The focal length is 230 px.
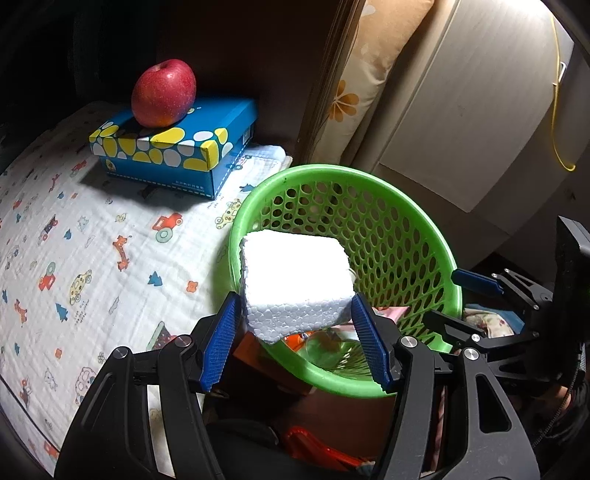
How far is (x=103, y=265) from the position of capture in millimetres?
194

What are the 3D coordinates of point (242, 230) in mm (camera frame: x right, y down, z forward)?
(-48, -7, 198)

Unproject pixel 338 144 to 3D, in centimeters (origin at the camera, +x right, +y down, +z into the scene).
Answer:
(12.9, -29.1, 66.0)

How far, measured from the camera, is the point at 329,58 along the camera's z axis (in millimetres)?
243

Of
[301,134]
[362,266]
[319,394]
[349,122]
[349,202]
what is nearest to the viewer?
[349,202]

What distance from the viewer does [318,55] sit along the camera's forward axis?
235 millimetres

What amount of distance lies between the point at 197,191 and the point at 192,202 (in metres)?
0.01

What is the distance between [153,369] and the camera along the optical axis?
2.39 inches

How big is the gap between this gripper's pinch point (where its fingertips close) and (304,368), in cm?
5.7

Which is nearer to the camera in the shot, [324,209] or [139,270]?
[139,270]

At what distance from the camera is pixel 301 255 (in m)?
0.12

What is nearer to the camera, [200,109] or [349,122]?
[200,109]

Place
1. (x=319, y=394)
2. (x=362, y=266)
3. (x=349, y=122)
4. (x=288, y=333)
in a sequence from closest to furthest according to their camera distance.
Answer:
(x=288, y=333) < (x=362, y=266) < (x=349, y=122) < (x=319, y=394)

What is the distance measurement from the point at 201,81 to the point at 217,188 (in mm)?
202

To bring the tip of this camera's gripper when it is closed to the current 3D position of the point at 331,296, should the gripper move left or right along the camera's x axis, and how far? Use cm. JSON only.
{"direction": "right", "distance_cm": 1.8}

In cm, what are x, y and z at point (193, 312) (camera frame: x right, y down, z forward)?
(-9.9, 7.0, 19.2)

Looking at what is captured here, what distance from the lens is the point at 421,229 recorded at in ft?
0.92

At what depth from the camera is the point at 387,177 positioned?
0.60 meters

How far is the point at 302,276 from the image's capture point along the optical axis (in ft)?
0.38

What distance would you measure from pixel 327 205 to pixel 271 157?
0.11 m

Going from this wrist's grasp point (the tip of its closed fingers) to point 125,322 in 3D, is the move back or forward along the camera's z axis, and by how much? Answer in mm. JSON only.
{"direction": "forward", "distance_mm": 38}

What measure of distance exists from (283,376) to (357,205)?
361 millimetres

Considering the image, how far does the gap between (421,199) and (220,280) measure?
63.7cm

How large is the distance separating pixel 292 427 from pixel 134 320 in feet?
2.27

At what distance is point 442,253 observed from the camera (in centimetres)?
25.3

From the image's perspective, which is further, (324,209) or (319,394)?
(319,394)

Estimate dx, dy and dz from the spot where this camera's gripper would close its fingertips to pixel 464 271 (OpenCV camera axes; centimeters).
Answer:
(16.8, -0.2, 5.1)
